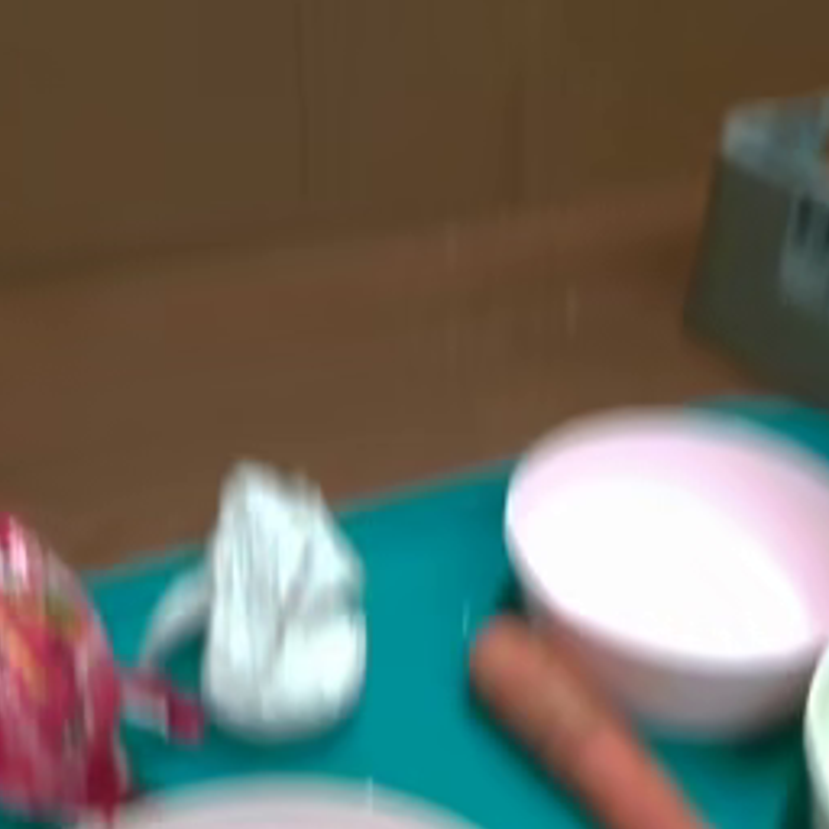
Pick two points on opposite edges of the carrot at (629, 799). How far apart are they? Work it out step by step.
Real size ≈ 2.4 cm
Edges: (599, 828), (661, 770)
Size in the image = √((661 − 599)² + (828 − 770)²) = 85 px
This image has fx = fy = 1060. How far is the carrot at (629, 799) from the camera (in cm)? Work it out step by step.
Distance = focal length × real size ÷ size in the image = 1060 × 2.4 ÷ 85 = 29.9 cm
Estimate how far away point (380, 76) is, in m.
0.63
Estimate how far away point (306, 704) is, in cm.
31.8
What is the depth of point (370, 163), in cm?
65.7
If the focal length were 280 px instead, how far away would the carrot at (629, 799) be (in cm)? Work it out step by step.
Distance = focal length × real size ÷ size in the image = 280 × 2.4 ÷ 85 = 7.9 cm
